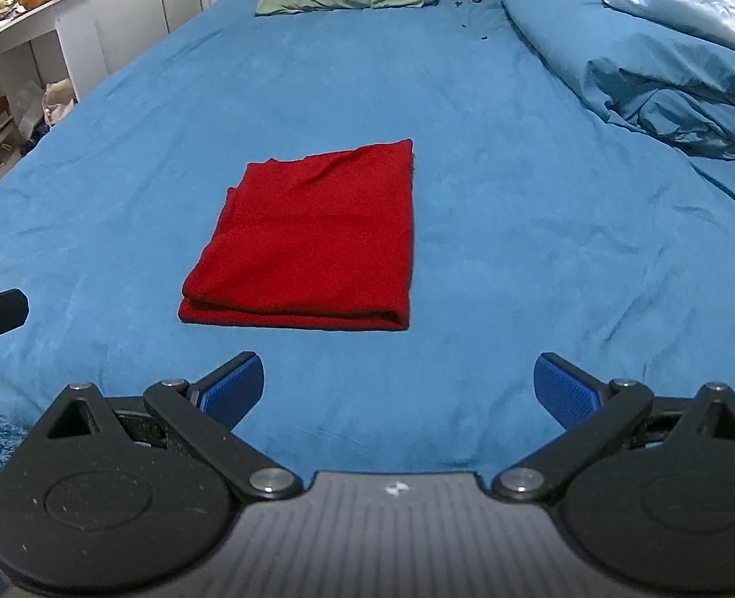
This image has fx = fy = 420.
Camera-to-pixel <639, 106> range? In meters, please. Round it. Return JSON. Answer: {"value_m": 0.58}
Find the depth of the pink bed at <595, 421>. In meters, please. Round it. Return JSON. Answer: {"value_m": null}
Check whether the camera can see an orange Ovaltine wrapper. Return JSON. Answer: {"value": false}
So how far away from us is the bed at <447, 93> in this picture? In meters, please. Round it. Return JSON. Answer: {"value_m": 0.73}
